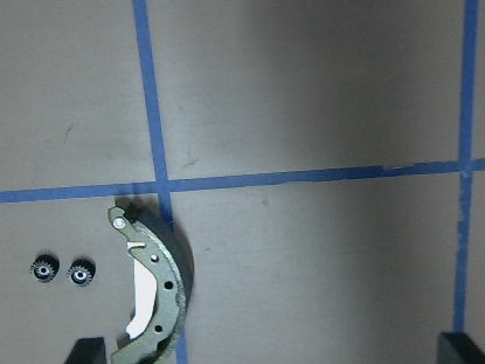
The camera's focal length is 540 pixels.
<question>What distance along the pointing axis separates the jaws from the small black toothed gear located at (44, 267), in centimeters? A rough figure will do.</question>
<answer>29</answer>
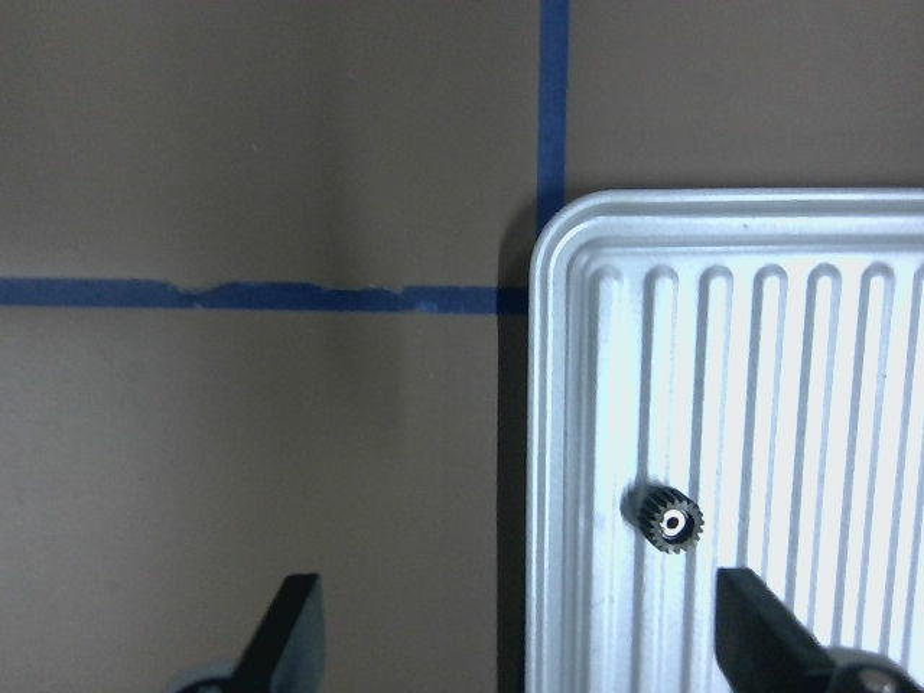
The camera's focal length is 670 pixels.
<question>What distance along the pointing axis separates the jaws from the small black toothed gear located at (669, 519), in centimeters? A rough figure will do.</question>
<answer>9</answer>
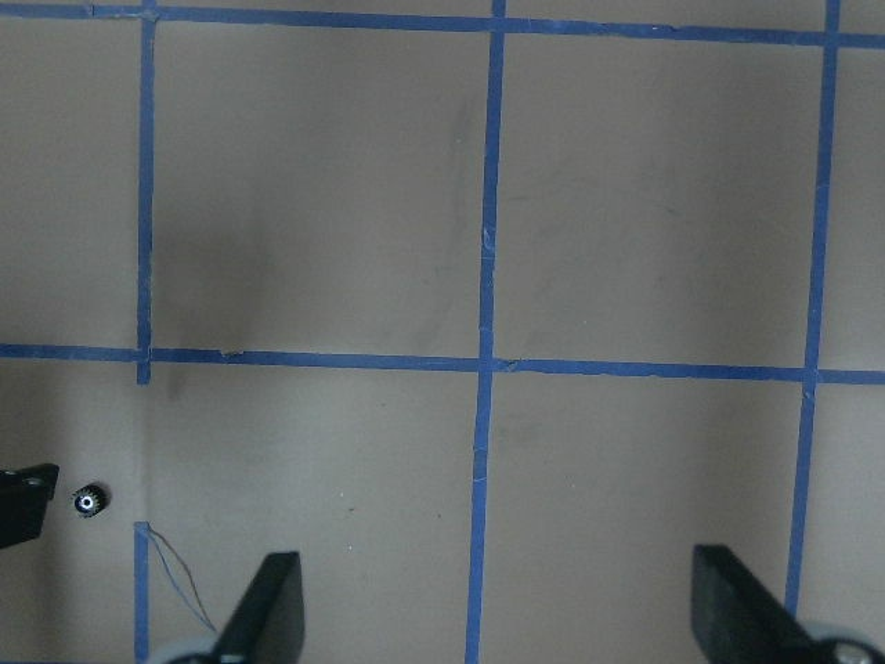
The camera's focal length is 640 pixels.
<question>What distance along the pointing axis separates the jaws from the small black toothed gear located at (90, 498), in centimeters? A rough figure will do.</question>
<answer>29</answer>
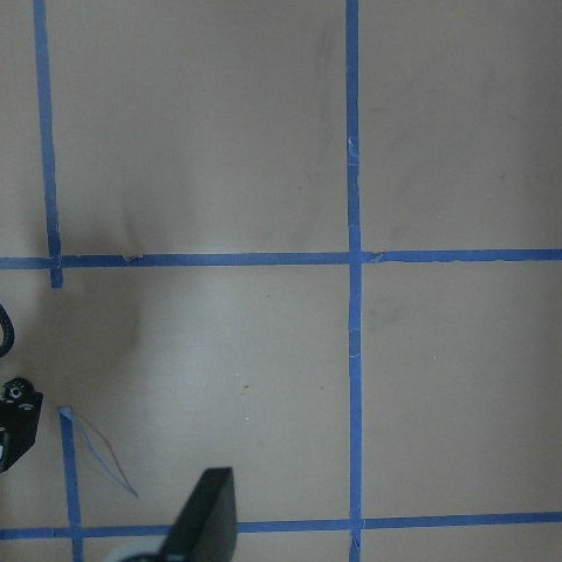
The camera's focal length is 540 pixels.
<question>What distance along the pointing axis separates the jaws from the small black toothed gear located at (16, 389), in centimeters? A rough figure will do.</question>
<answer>28</answer>
